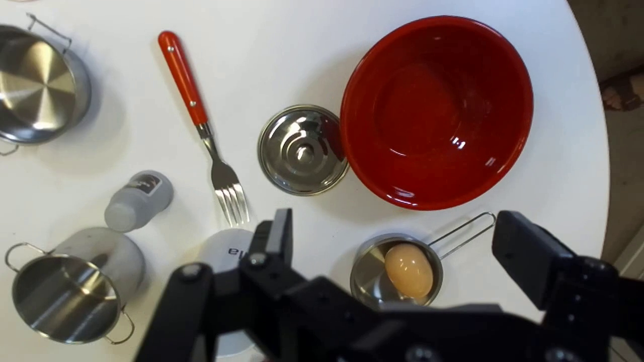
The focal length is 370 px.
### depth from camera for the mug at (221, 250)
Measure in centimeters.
34.8 cm

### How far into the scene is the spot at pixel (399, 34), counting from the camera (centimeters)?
29.4 cm

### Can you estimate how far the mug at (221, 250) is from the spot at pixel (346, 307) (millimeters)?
281 mm

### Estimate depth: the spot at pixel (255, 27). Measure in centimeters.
33.5 cm

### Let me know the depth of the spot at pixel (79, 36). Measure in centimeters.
33.4 cm

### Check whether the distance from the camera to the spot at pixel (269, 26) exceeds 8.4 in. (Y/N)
Y

